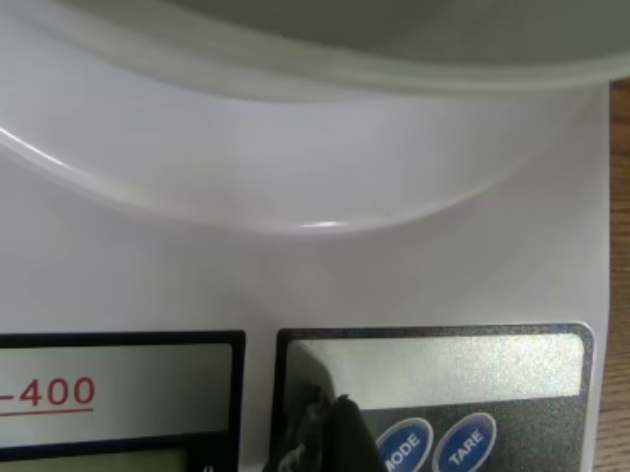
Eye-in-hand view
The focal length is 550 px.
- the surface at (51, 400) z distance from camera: 8.6 cm
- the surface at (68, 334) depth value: 8.5 cm
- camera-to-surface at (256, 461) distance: 9.6 cm
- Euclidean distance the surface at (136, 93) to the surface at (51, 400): 4.9 cm
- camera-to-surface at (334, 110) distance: 9.5 cm
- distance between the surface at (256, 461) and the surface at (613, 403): 10.1 cm
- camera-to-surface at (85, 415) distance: 8.7 cm
